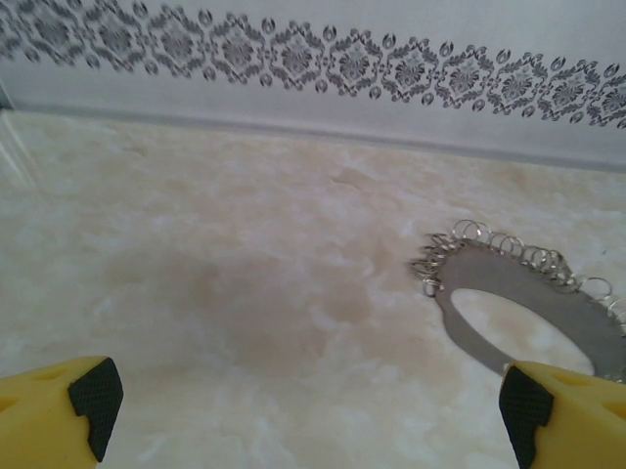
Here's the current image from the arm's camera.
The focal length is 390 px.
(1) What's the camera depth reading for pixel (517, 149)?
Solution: 46.8 cm
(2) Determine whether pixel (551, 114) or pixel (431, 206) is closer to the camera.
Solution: pixel (431, 206)
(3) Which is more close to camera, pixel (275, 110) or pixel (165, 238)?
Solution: pixel (165, 238)
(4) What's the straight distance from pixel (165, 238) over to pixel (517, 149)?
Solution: 42.0 cm
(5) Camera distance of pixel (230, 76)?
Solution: 40.8 cm
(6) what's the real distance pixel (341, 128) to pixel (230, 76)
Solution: 13.7 cm
